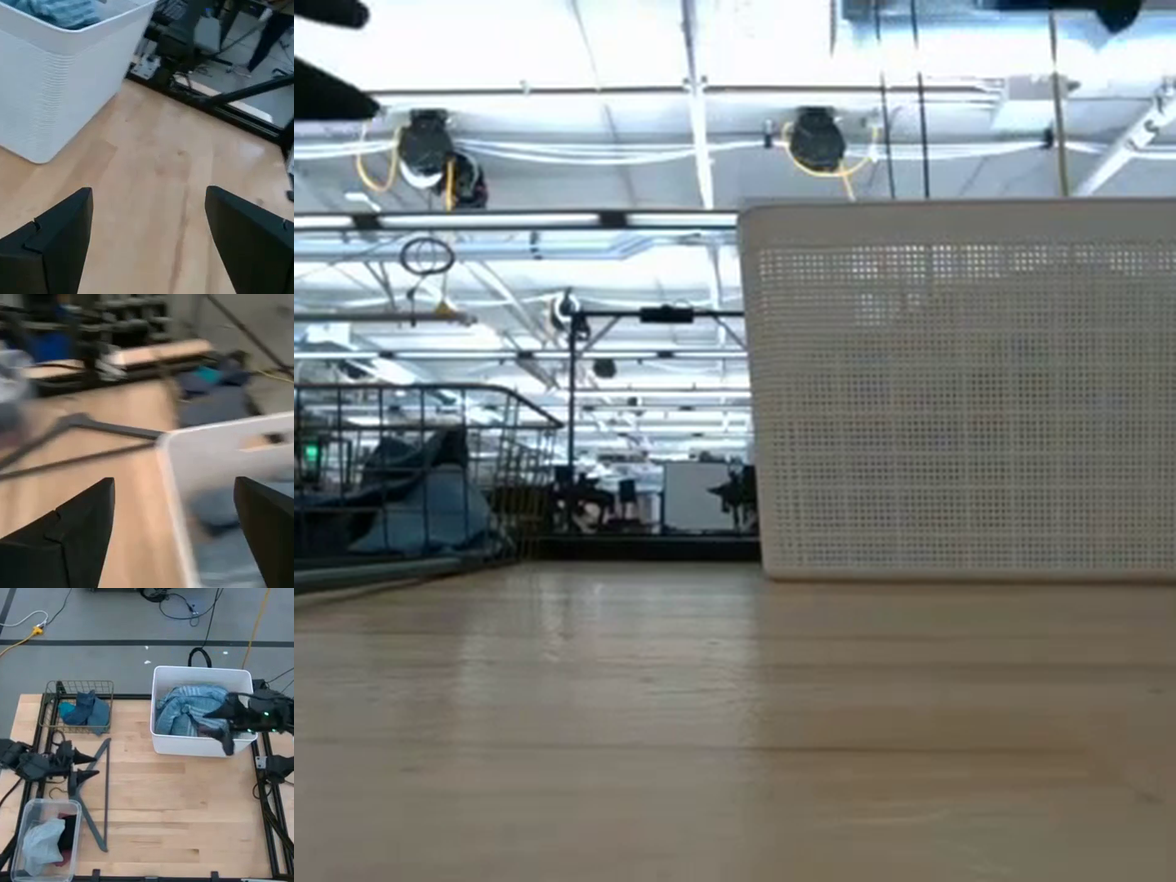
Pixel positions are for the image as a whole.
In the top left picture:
Vertical TCP aim correction toward the bin at pixel column 15, row 82 (wrist cam) = up
the bin at pixel column 15, row 82 observed depth (centimetres) = 31.5
hand lateral shift for the bin at pixel column 15, row 82 (centimetres) = 14.0 left
